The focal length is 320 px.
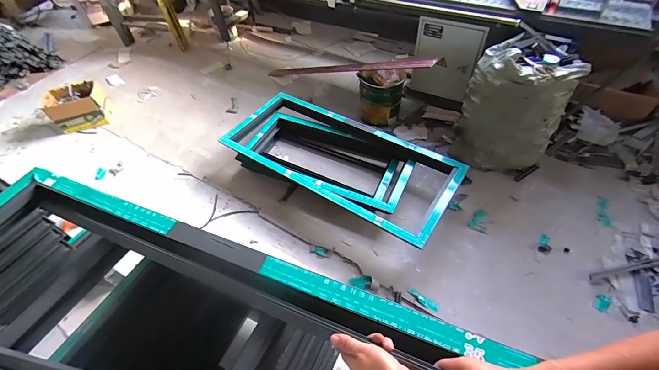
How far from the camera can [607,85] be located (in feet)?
6.398

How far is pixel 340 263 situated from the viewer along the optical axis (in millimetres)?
1630

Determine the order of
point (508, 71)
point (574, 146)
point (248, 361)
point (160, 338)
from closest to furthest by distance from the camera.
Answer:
point (248, 361), point (160, 338), point (508, 71), point (574, 146)

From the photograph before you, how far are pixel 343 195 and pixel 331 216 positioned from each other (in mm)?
178

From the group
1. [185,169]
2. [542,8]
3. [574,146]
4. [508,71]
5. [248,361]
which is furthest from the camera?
[185,169]

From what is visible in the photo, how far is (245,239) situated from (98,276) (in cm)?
87.0

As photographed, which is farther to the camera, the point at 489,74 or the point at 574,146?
the point at 574,146

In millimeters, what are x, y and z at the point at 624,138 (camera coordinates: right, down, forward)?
(1729, -275, 1890)

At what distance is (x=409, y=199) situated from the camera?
185.5cm

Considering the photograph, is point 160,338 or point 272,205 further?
point 272,205

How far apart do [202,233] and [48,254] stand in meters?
1.084

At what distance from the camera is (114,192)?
2.092 meters

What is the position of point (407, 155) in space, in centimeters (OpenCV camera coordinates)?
(45.9, -17.2, 190.8)

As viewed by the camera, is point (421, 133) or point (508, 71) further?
point (421, 133)

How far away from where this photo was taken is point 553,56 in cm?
144.8

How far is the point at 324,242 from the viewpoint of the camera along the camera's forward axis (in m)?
1.700

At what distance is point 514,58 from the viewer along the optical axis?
146.7 cm

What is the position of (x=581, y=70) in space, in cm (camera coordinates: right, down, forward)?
(111.5, -50.9, 142.7)

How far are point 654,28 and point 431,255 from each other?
4.679 feet

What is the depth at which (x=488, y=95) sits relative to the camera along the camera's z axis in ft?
5.015

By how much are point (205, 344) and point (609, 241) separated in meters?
1.920

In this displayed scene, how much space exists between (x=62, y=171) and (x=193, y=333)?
1.653 m

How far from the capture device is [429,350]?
1.916 feet
